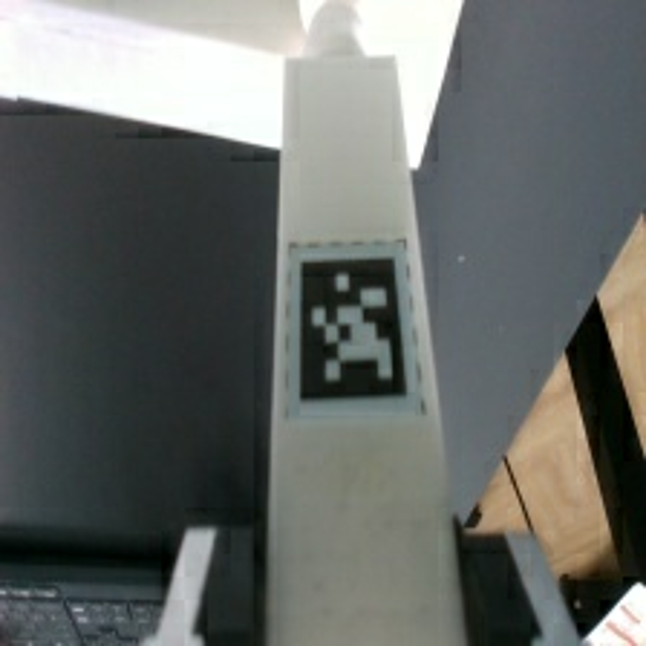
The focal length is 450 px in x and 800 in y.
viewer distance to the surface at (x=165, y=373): 12.7 inches
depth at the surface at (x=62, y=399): 13.1 inches
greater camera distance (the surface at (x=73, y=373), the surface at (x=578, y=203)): The surface at (x=73, y=373)
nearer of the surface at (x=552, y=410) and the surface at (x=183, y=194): The surface at (x=183, y=194)
